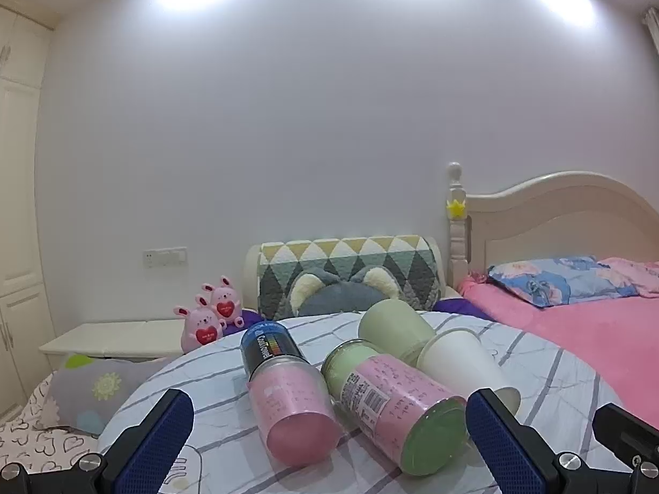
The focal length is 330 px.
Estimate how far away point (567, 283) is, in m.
1.01
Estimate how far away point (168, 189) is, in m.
1.29
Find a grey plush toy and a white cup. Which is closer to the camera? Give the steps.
Grey plush toy: at (318, 292), depth ≈ 107.6 cm
White cup: at (455, 358), depth ≈ 26.2 cm
Comparison: 26.2 < 107.6
Answer: white cup
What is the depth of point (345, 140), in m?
1.23
